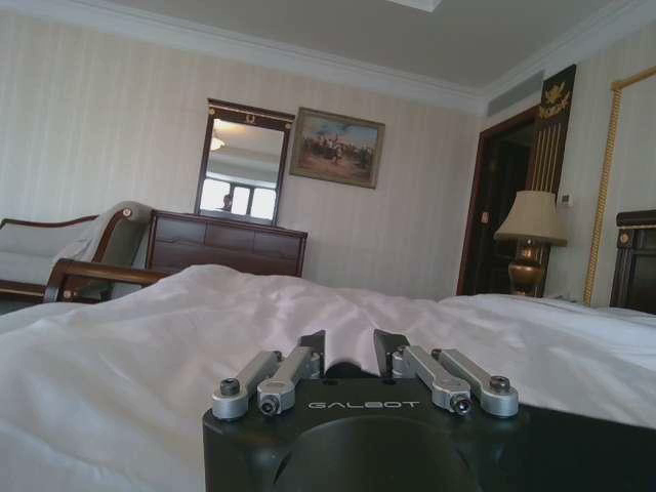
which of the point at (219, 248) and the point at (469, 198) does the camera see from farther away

the point at (469, 198)

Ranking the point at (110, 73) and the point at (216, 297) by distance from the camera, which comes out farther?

the point at (110, 73)

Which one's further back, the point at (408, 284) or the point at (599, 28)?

the point at (408, 284)

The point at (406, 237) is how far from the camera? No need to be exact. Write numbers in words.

three hundred eighty centimetres

